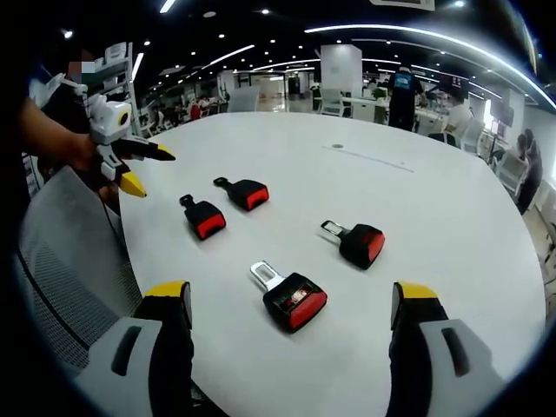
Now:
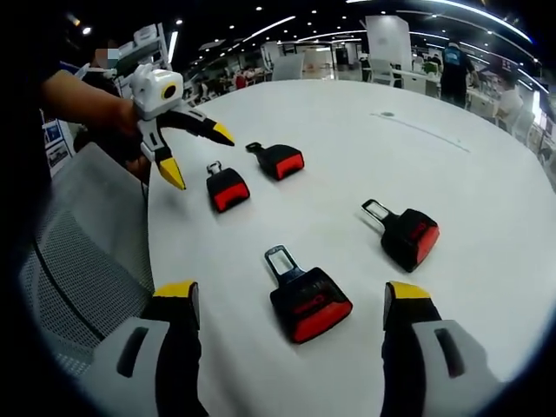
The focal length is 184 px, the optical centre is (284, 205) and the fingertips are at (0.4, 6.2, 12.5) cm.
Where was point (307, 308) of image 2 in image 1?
[294, 301]
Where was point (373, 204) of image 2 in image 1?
[329, 224]
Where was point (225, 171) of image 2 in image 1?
[200, 204]
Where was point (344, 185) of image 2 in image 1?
[304, 211]
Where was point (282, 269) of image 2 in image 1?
[267, 279]
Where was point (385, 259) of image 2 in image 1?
[343, 262]
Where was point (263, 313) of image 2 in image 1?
[257, 313]
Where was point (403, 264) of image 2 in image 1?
[359, 264]
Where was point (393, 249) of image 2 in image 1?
[349, 254]
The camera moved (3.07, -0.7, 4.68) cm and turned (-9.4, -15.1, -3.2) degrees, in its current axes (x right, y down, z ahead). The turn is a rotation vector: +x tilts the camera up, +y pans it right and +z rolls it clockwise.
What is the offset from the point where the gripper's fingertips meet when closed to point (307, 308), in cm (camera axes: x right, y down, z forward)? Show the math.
Same point in image 1: (294, 301)
Lens distortion: significant, but it mostly cancels in the depth
Corrected for the turn = (294, 301) rotated by (9.4, 15.1, 3.2) degrees = (338, 270)
Parallax in y = 270 - 308 = -38 px
Pixels from centre = 270 - 205 = 65 px
Depth = (focal length * move down - pixels from centre * move ahead) / parallax = (184 * (-0.7) - 65 * 4.68) / (-38) = (-128.8 - 304.2) / (-38) = -433 / (-38) = 11.4 cm
Right of the camera: about 1.6 cm
Down from the camera: about 7.3 cm
Offset = (right, down, depth) - fingertips = (1.6, 7.3, 11.4) - (0.4, 6.2, 12.5) = (1.2, 1.1, -1.1) cm
If I closed now, would that point be between the fingertips? maybe
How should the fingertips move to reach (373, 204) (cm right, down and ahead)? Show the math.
Same point in image 1: (329, 224)
Lens distortion: too large to triangulate
Depth: about 19.2 cm
Right of the camera: about 10.1 cm
Down from the camera: about -0.1 cm
Offset = (right, down, depth) - fingertips = (10.1, -0.1, 19.2) - (0.4, 6.2, 12.5) = (9.7, -6.3, 6.7) cm
If I closed now, would that point be between the fingertips? no
